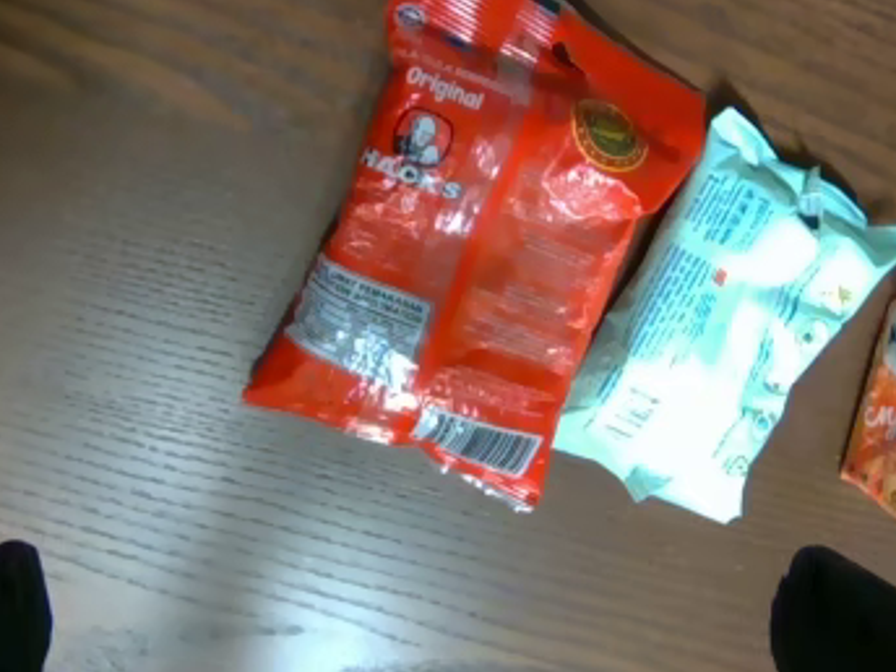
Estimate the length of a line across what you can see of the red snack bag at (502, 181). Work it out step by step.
Physical size ≈ 15.2 cm
Edge pixels: (400, 443), (571, 7)
Size in pixels = √((571 − 400)² + (443 − 7)²) = 468 px
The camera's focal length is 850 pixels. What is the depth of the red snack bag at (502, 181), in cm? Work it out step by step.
Depth = focal length × physical size ÷ size in pixels = 850 × 15.2 ÷ 468 = 27.6 cm
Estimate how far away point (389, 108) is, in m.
0.258
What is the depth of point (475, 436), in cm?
28.3
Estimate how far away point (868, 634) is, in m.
0.077
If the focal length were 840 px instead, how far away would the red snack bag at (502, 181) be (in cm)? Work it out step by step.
Depth = focal length × physical size ÷ size in pixels = 840 × 15.2 ÷ 468 = 27.3 cm
